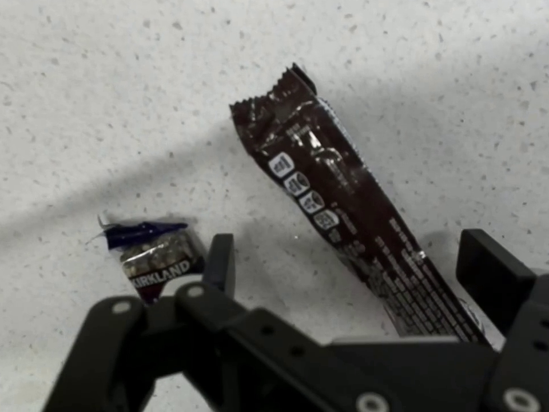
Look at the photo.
From the camera, how far is the brown bar near 355,212?
(A) 10.1 centimetres (B) 14.6 centimetres
=> B
Need to know the nearer one: the surface at 153,379 or the Kirkland bar near 158,258.
(A) the surface at 153,379 (B) the Kirkland bar near 158,258
=> A
What's the z-distance of the surface at 205,198 from the camera?
(A) 9.3 centimetres (B) 18.5 centimetres (C) 36.8 centimetres
=> B
Tell me the distance from the camera to the surface at 218,194.
(A) 26.4 centimetres (B) 38.0 centimetres (C) 18.3 centimetres (D) 12.7 centimetres
=> C
Determine the distance from the Kirkland bar near 158,258 to the surface at 279,234.
(A) 5.4 centimetres (B) 2.9 centimetres (C) 1.6 centimetres (D) 9.9 centimetres
=> A
How much distance separates the camera from the surface at 414,128?
(A) 16.0 centimetres (B) 8.5 centimetres
=> A
So is the surface at 382,273 further from the camera than 7.8 centimetres, would you say?
(A) Yes (B) No
=> A
